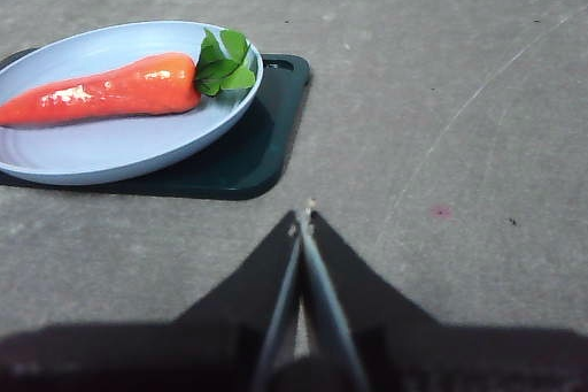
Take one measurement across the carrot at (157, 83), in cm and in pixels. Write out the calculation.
Real span ≈ 14.9 cm
Endpoints: (33, 125), (246, 54)
Span in pixels = sqrt((246 - 33)^2 + (125 - 54)^2) = 225 px
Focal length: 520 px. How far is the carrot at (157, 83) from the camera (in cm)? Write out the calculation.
Depth = focal length * real span / span in pixels = 520 * 14.9 / 225 = 34.4 cm
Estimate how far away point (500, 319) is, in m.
0.23
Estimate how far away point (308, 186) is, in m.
0.31
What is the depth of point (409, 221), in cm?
28.0
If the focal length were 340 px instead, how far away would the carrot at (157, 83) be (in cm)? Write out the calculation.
Depth = focal length * real span / span in pixels = 340 * 14.9 / 225 = 22.5 cm
